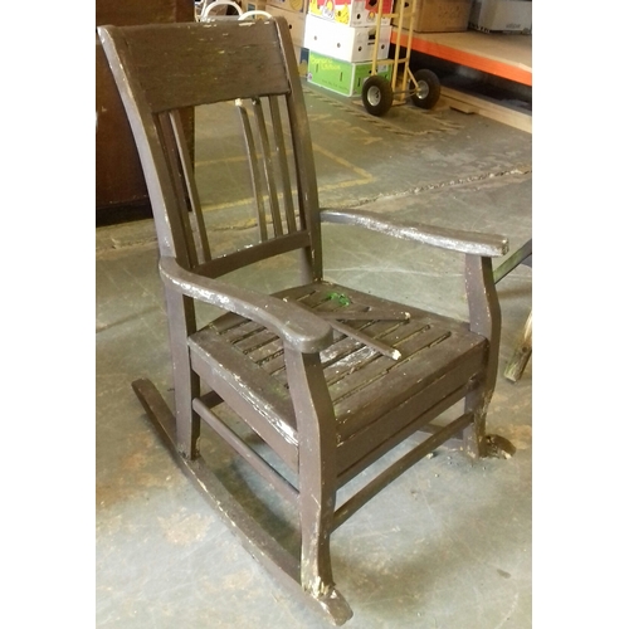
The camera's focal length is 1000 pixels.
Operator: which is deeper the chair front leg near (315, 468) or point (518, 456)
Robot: Point (518, 456).
